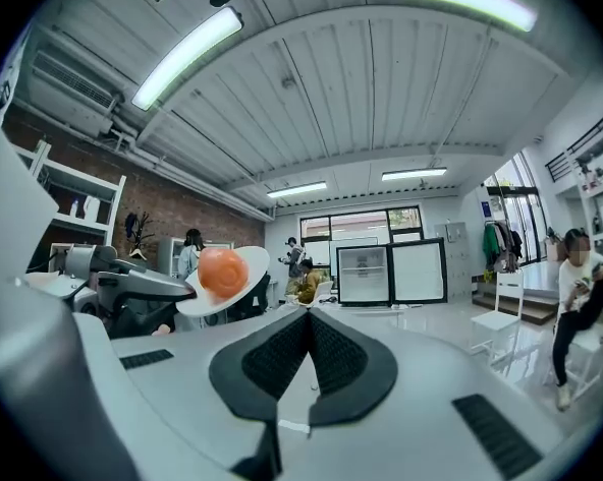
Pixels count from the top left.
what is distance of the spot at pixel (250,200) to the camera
13.7 feet, roughly.

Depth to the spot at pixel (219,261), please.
The camera is 0.5 feet from the spot at pixel (219,261).

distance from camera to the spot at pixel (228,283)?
Depth: 0.4 feet.

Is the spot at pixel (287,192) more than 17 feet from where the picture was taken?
nope

